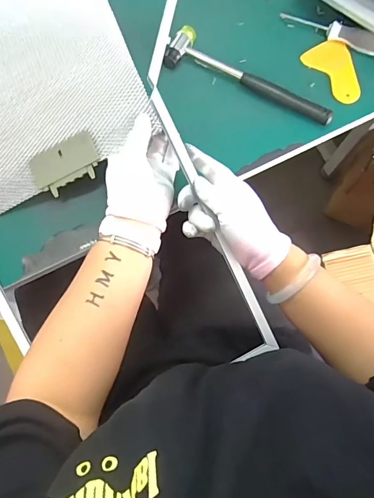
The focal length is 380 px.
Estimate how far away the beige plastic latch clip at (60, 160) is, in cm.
46.3
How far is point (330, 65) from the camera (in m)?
0.533
